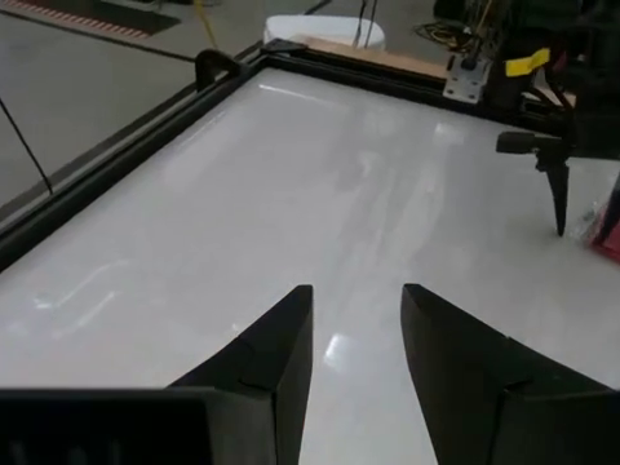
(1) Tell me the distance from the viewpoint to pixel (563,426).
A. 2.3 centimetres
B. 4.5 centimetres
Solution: B.
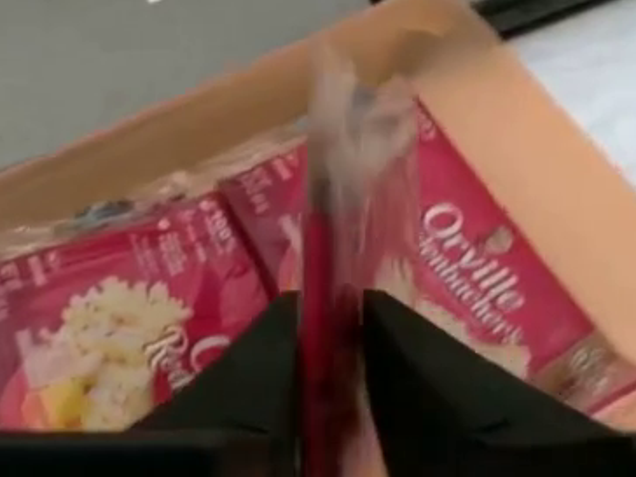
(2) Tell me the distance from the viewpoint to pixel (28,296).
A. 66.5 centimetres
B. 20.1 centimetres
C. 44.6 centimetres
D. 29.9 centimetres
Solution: B.
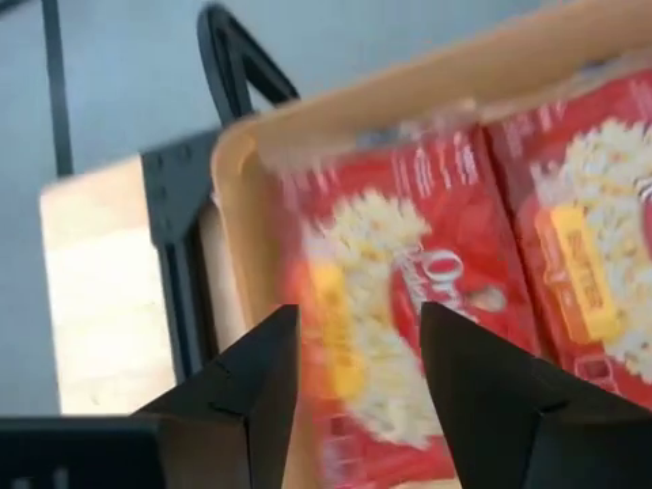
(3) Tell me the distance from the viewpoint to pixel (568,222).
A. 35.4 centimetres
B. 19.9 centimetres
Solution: B.
